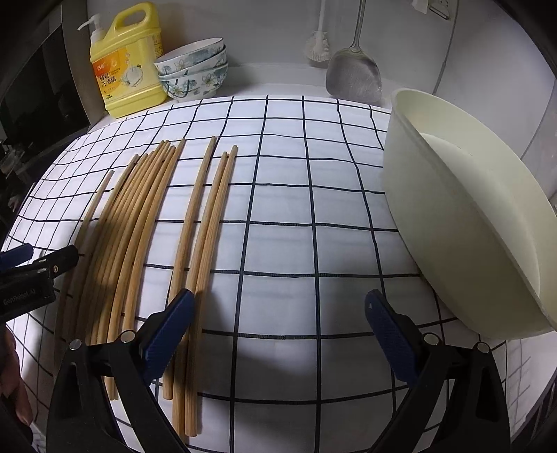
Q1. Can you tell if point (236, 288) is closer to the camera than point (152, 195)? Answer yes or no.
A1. Yes.

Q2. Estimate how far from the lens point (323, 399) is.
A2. Roughly 0.091 m from the viewpoint.

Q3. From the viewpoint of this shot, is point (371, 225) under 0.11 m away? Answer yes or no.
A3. No.

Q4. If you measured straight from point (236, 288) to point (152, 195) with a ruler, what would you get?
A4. Looks like 0.115 m.

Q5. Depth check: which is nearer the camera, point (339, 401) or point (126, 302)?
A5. Point (339, 401) is closest.

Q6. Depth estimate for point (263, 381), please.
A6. 0.097 m from the camera.

